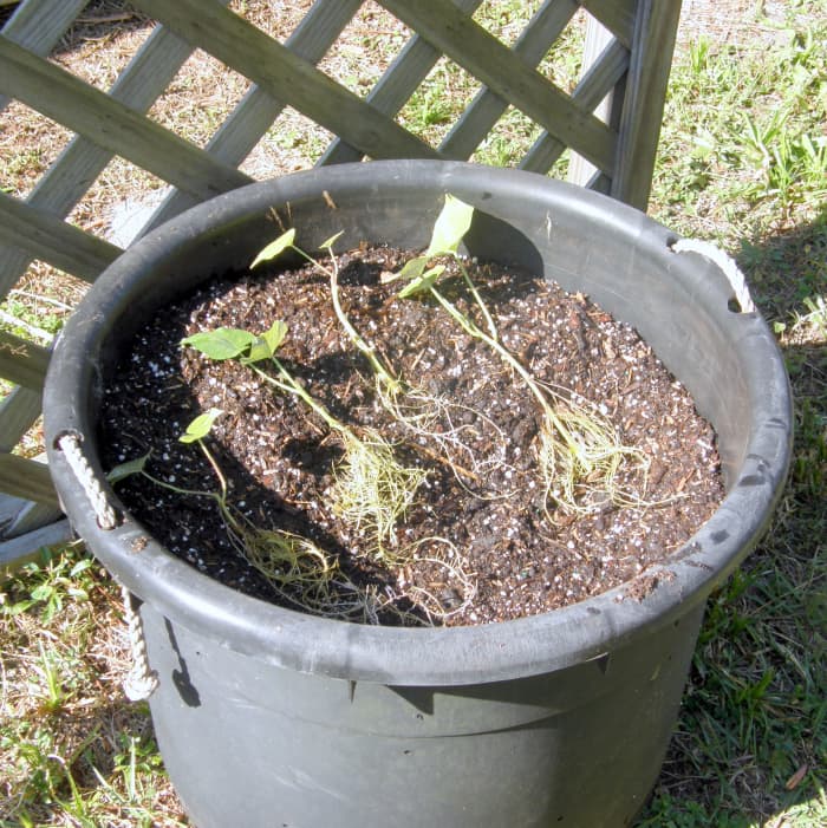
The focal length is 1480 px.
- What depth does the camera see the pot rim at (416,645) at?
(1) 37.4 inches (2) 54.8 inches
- (1) 37.4 inches
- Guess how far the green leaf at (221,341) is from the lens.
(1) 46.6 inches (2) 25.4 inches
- (1) 46.6 inches
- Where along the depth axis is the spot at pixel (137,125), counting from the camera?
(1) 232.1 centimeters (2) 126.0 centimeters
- (2) 126.0 centimeters
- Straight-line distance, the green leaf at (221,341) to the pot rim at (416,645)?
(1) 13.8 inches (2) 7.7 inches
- (1) 13.8 inches
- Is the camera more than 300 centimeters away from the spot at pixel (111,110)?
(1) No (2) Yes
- (1) No
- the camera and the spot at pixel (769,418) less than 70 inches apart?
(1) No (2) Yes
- (2) Yes
